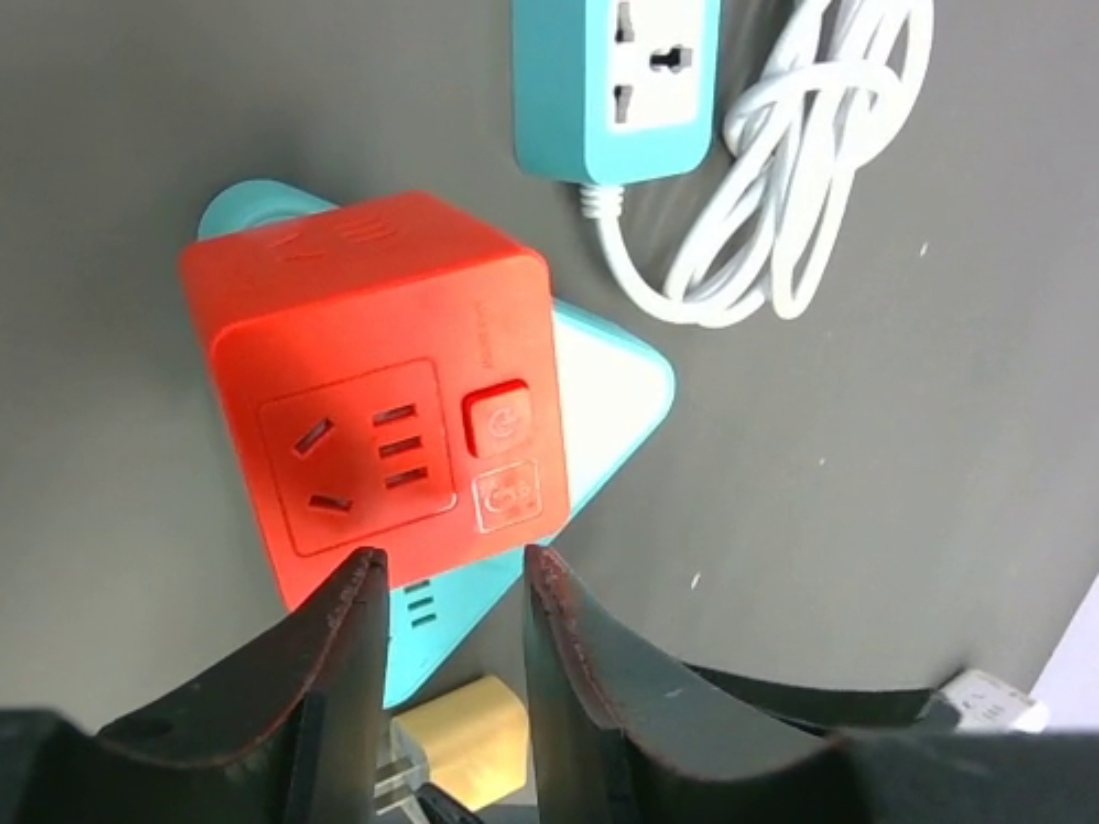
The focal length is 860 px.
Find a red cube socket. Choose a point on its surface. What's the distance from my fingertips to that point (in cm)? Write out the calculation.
Where the fingertips would meet: pixel (452, 566), depth ≈ 14.9 cm
Red cube socket: pixel (375, 333), depth ≈ 14.2 cm
Ahead = object depth - fingertip depth = 14.2 - 14.9 = -0.7 cm
Right of the fingertips ≈ -1.3 cm
Down from the fingertips ≈ -3.9 cm
Total distance = √(ahead² + right² + down²) = √((-0.7)² + (-1.3)² + (-3.9)²) = 4.2 cm
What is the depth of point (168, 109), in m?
0.20
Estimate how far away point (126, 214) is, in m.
0.20
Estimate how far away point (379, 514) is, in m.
0.16
